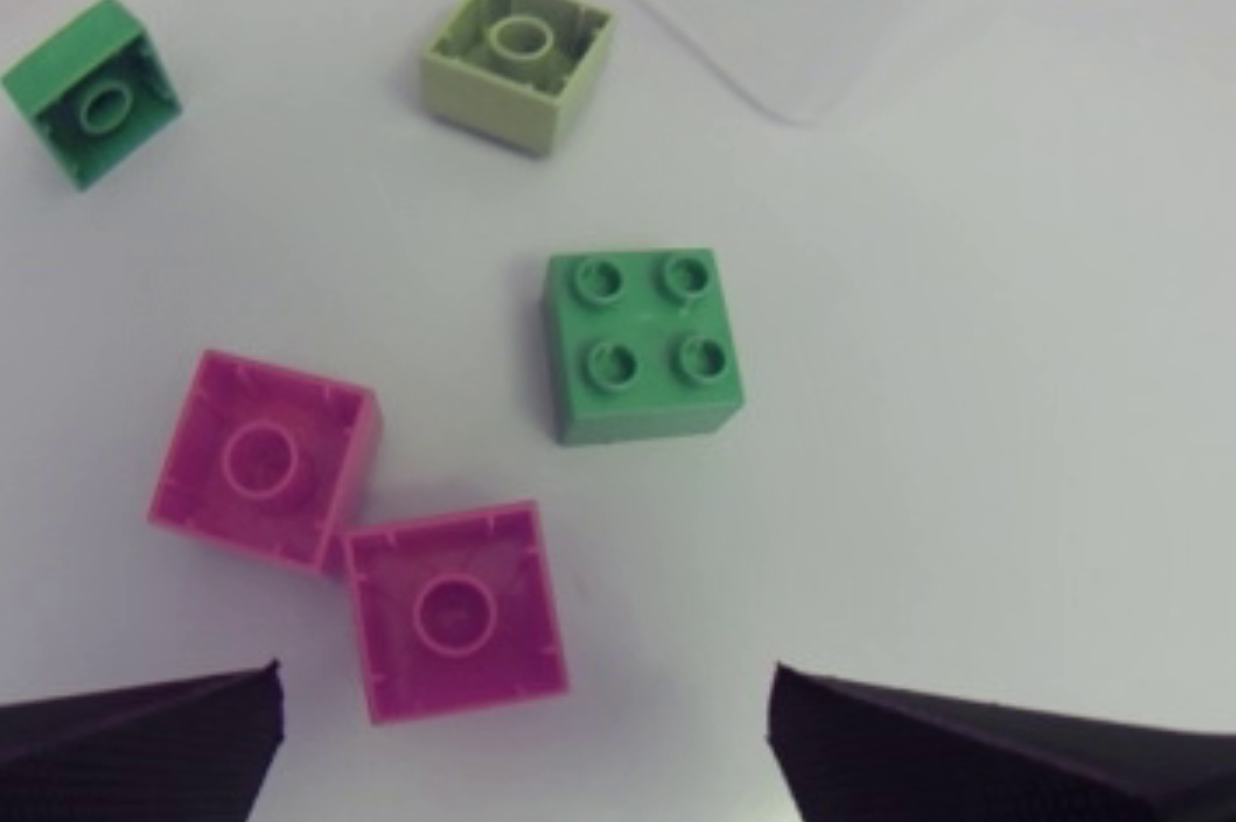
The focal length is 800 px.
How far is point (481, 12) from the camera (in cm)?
15.4
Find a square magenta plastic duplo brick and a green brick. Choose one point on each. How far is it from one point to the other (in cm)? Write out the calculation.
Square magenta plastic duplo brick: pixel (446, 571), depth: about 12.5 cm
Green brick: pixel (642, 344), depth: about 13.8 cm
Difference across the image: about 5.0 cm
Depth difference = 13.8 - 12.5 = 1.3 cm
Total distance = sqrt(difference across the image^2 + depth difference^2) = sqrt(5.0^2 + 1.3^2) = 5.2 cm
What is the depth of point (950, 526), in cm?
15.6
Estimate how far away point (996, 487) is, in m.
0.159
